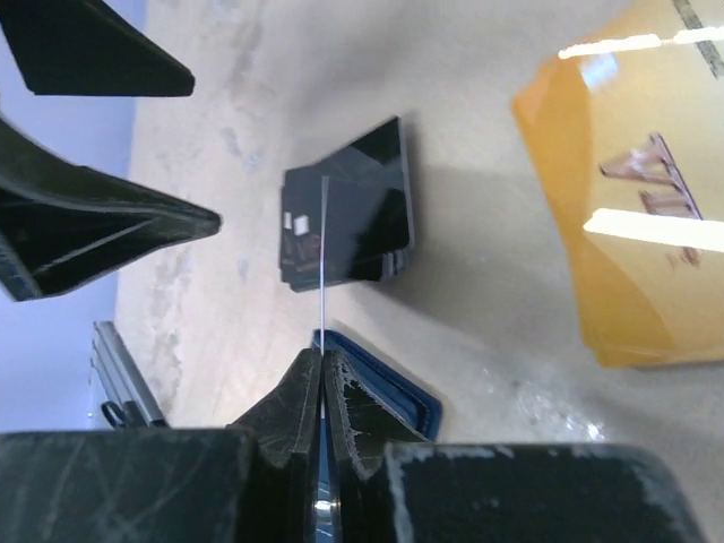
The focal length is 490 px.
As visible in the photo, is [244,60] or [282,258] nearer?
[282,258]

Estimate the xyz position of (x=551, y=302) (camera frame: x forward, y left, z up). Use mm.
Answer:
(157, -59, -10)

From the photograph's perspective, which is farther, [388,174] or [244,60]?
[244,60]

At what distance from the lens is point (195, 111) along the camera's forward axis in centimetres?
40.4

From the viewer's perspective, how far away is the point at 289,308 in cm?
27.8

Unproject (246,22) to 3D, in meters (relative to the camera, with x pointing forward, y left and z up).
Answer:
(0.333, 0.080, 0.171)

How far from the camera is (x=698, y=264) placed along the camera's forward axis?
0.384 feet

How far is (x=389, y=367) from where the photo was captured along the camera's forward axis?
21.0cm

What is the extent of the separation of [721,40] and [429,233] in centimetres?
10.5

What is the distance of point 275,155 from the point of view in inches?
11.63

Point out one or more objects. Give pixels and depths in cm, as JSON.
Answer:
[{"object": "orange card", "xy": [679, 192], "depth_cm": 12.0}]

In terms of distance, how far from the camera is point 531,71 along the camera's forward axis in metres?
0.165

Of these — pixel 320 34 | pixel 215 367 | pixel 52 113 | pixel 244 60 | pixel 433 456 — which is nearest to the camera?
pixel 433 456

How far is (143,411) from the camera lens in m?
0.488

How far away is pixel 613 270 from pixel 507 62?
8.4cm

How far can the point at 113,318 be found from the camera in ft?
2.205

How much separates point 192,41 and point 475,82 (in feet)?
1.055

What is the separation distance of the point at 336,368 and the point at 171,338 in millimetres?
359
